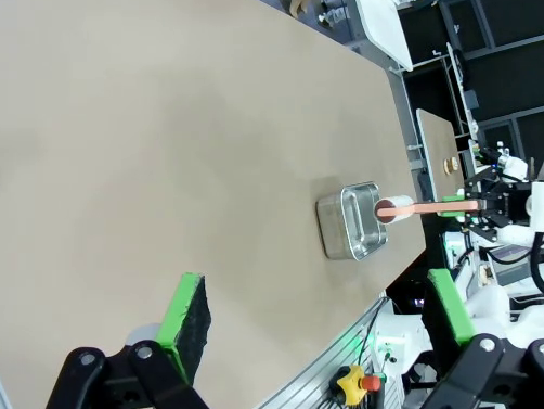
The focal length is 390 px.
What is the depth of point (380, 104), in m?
1.099
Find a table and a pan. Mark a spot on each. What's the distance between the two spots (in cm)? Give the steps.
Table: at (128, 124), depth ≈ 36.9 cm
Pan: at (345, 226), depth ≈ 61.5 cm
Gap in the image plane ≈ 27.3 cm
Depth gap = 61.5 - 36.9 = 24.6 cm
Distance = √(gap in the image plane² + depth gap²) = √(27.3² + 24.6²) = 36.7 cm
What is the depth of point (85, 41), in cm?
33.3
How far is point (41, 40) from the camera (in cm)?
29.0
